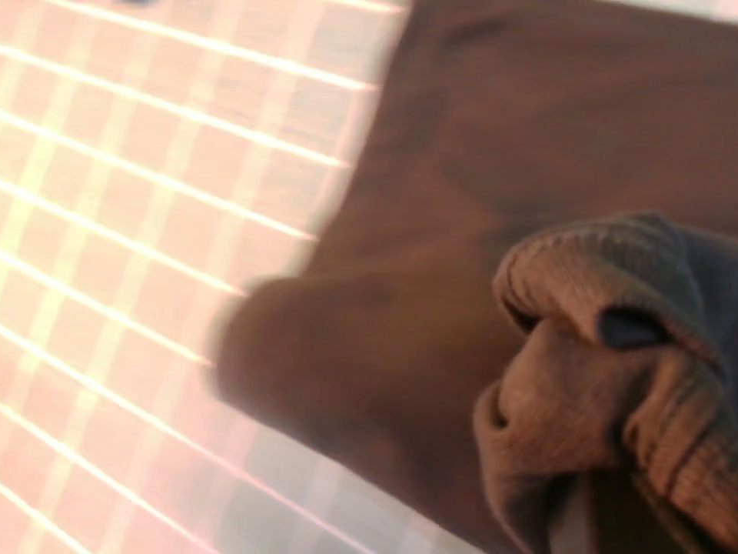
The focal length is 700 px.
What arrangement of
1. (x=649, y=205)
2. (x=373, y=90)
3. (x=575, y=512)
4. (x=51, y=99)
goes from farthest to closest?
(x=51, y=99)
(x=373, y=90)
(x=649, y=205)
(x=575, y=512)

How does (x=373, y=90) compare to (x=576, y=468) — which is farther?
(x=373, y=90)

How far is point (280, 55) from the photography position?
0.376m

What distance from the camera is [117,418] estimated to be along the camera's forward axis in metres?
0.375

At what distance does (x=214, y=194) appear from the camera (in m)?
0.377

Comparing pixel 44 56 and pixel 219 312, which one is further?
pixel 44 56

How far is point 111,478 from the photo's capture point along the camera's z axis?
0.369 m

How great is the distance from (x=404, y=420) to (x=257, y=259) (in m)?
0.139

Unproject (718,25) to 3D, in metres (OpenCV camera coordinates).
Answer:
(0.138, -0.099, 0.280)

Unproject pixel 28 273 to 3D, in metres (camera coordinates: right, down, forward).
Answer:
(-0.207, -0.002, 0.425)

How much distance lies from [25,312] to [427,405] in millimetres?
284

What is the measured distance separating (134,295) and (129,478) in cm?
9.8

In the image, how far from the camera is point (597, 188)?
0.944 feet

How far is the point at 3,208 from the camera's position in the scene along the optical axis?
44.6 cm

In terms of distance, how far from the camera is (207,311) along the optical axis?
364mm

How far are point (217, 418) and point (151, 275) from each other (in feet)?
0.300

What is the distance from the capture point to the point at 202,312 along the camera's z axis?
14.38 inches

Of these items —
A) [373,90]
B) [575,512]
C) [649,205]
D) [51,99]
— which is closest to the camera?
[575,512]

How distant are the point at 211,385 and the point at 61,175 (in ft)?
0.576

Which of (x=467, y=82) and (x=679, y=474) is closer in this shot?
(x=679, y=474)

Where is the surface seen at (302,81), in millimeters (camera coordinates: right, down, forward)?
(-35, -102, 366)

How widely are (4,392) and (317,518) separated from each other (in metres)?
0.222

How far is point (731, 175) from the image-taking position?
0.266 metres
